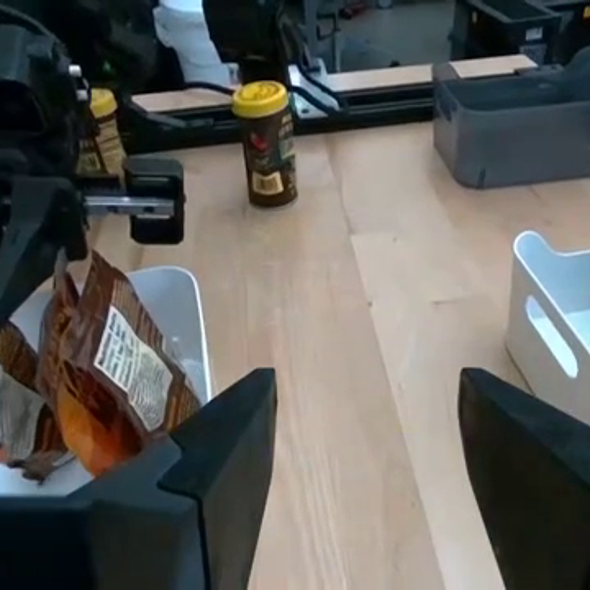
Tap the yellow-lidded jar at (261, 108) on its left side, camera view. Does the yellow-lidded jar at (261, 108) end up closer or farther, relative to the packet at (10, 420)?
Answer: farther
An arrow drawn on the photo from the yellow-lidded jar at (261, 108) to the packet at (10, 420) points which way horizontally, right or left?
Answer: left
Sorting items by how far they are from the camera, closest first, does the yellow-lidded jar at (261, 108) come after the packet at (10, 420)?
Answer: yes
